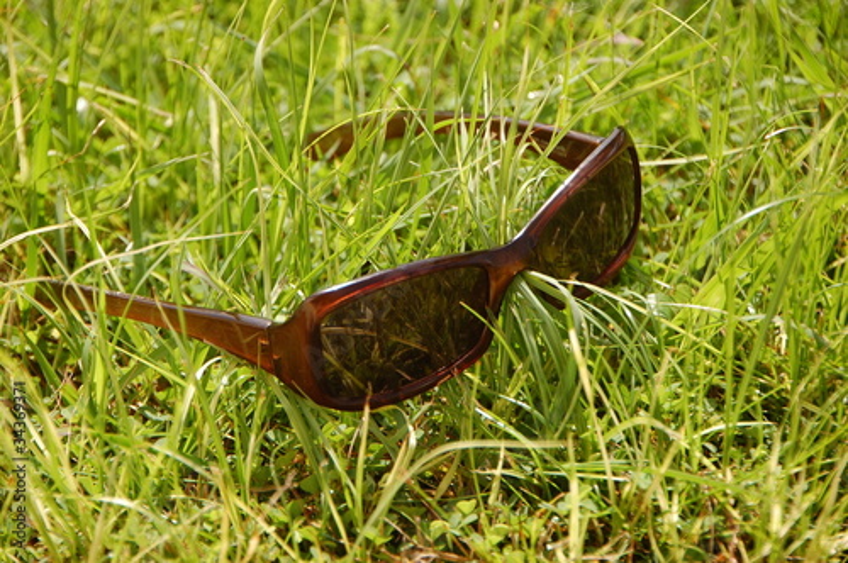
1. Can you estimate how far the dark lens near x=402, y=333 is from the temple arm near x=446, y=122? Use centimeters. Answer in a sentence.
The dark lens near x=402, y=333 lies at a distance from the temple arm near x=446, y=122 of about 8.2 cm.
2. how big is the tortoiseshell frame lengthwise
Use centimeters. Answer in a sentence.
Measured along its longest side, the tortoiseshell frame is about 16.6 cm.
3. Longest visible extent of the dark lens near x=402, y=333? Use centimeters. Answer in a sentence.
The true length of the dark lens near x=402, y=333, not its pixel size, is 5.3 cm.
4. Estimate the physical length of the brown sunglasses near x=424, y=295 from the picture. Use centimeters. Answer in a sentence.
In the real world, the longest dimension of the brown sunglasses near x=424, y=295 is about 16.8 cm.
